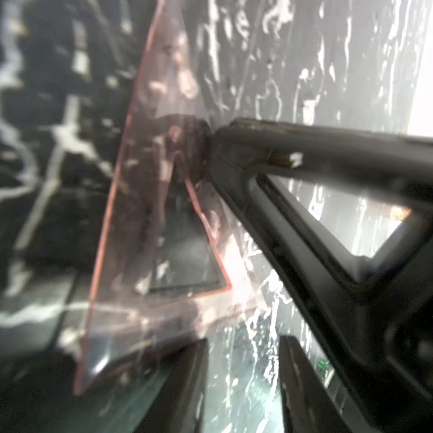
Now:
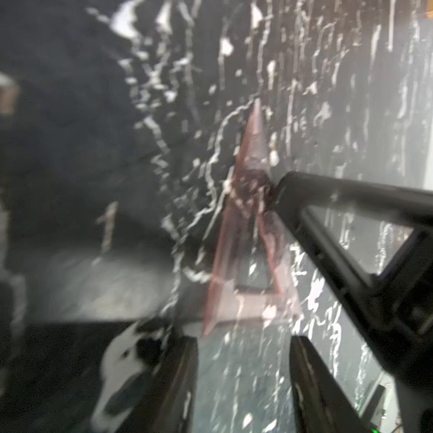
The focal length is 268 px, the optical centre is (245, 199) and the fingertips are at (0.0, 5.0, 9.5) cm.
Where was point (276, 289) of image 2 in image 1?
[220, 280]
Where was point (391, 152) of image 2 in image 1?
[378, 83]
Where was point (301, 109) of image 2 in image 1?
out of view
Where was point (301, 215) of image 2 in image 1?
[249, 189]
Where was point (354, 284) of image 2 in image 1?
[327, 285]
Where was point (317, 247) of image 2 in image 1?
[272, 237]
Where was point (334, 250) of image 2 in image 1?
[298, 238]
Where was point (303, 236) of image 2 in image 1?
[250, 221]
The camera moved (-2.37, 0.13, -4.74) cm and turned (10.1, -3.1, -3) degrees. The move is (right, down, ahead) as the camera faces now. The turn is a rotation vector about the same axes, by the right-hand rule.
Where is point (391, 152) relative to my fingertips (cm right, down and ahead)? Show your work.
In image 1: (378, 83)
Lens distortion: small, but non-square pixels can throw off triangulation
Depth ≈ 28.3 cm
Right of the camera ≈ 15.5 cm
Down from the camera ≈ -4.7 cm
Offset = (right, down, depth) − fingertips = (15.5, -4.7, 28.3) − (0.0, 5.0, 9.5) = (15.5, -9.7, 18.8) cm
If I closed now, would that point be between the fingertips? no
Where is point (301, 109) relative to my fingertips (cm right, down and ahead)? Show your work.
In image 1: out of view, so can't triangulate
Depth ≈ 13.5 cm
Right of the camera ≈ 2.9 cm
Down from the camera ≈ -4.3 cm
Offset = (right, down, depth) − fingertips = (2.9, -4.3, 13.5) − (0.0, 5.0, 9.5) = (2.9, -9.3, 4.0) cm
If I closed now, would that point be between the fingertips? no
